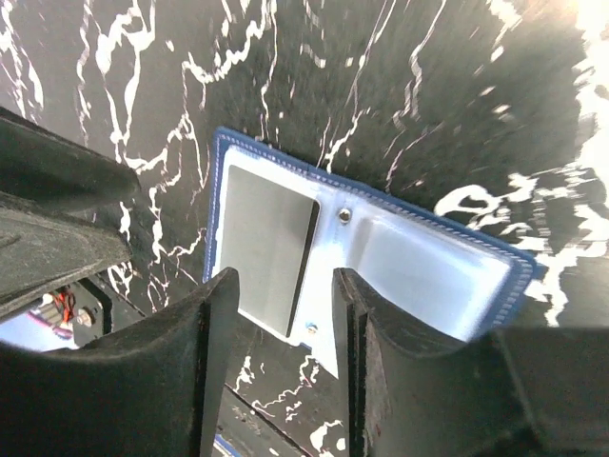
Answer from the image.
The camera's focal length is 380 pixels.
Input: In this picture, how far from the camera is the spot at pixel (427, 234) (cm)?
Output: 15 cm.
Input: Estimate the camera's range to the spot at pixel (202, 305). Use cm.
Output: 10 cm.
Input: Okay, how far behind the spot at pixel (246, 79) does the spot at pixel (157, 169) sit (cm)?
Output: 6 cm.
